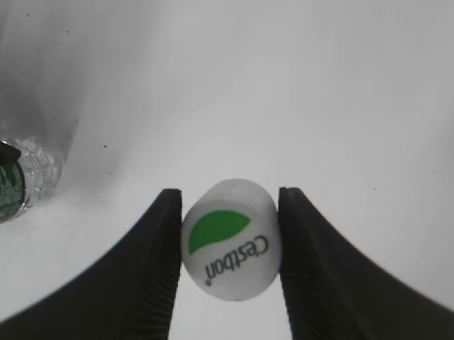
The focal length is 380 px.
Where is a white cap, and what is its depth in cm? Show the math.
Location: (230, 242)
Edge pixels: (231, 179), (231, 300)
Apparent size = 300 − 179 = 121 px
Actual size ≈ 3.6 cm
Depth = focal length × actual size ÷ apparent size = 380 × 3.6 ÷ 121 = 11.3 cm
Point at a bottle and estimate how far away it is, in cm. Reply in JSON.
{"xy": [14, 186], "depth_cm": 25.2}
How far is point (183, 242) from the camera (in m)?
0.12
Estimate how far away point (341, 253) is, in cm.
8.2
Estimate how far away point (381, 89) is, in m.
0.25
